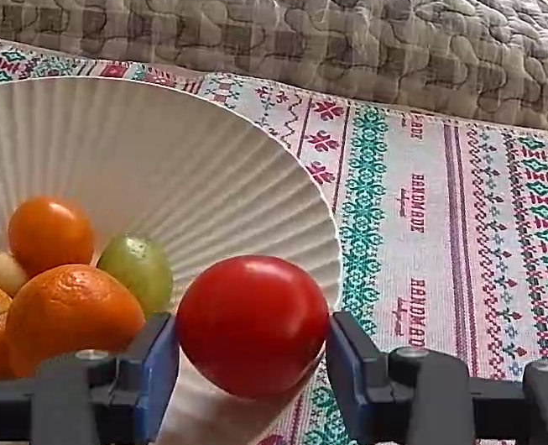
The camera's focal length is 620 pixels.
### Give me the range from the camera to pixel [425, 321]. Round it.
23 cm

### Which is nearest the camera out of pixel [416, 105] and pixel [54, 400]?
pixel [54, 400]

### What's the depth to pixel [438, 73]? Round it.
35 cm

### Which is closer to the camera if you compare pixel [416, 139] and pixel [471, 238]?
pixel [471, 238]

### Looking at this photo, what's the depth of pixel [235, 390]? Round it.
14 cm

